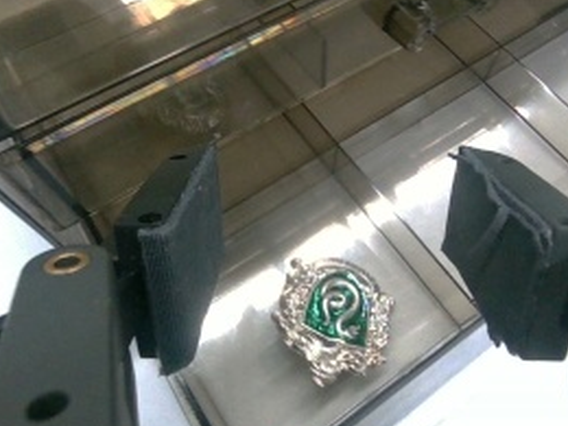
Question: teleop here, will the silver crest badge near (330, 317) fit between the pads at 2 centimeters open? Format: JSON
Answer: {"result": false}

